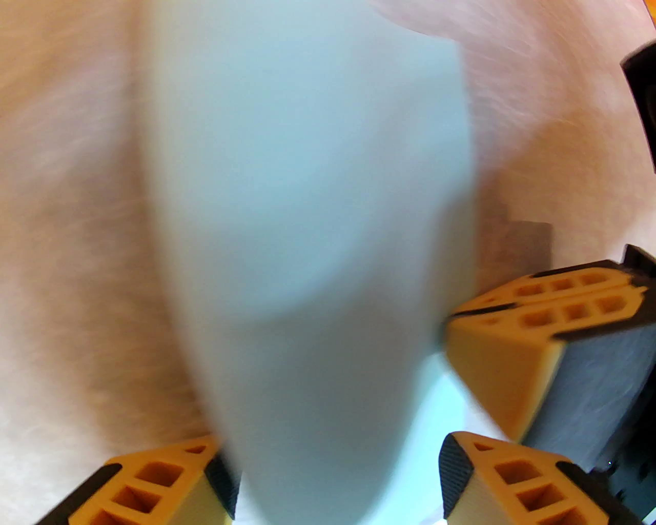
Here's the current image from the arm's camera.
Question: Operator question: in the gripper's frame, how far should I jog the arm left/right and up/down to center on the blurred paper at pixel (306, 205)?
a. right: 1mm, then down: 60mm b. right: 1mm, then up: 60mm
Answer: b.

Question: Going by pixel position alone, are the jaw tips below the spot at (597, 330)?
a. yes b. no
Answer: a.

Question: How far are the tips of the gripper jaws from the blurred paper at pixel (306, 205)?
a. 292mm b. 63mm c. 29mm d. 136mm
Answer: b.

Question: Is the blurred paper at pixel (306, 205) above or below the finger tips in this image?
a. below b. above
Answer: b.

